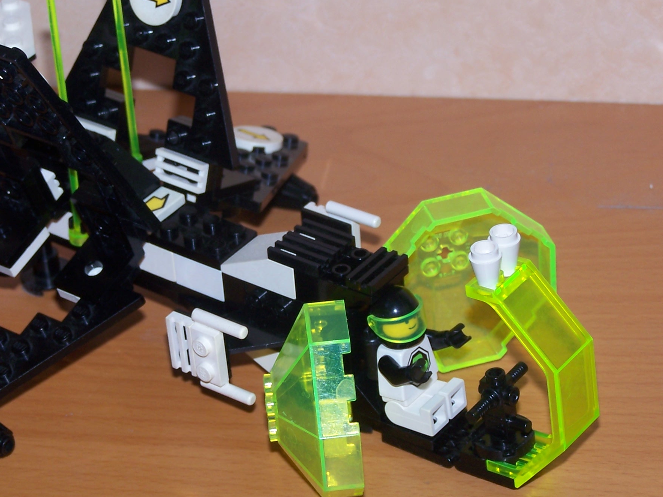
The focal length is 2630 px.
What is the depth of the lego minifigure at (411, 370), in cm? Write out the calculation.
Edge pixels: (374, 303), (440, 430)
Real size ≈ 3.5 cm
Apparent size = √((440 - 374)² + (430 - 303)²) = 143 px
Distance from the camera = focal length × real size / apparent size = 2630 × 3.5 / 143 = 64.4 cm
